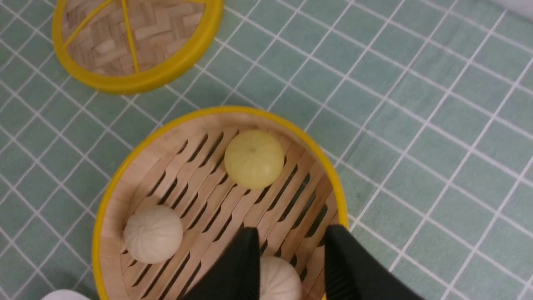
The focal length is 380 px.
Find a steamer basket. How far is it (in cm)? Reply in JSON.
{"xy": [171, 174], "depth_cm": 38.6}
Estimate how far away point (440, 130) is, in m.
0.377
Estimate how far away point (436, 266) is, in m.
0.341
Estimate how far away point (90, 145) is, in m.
0.450
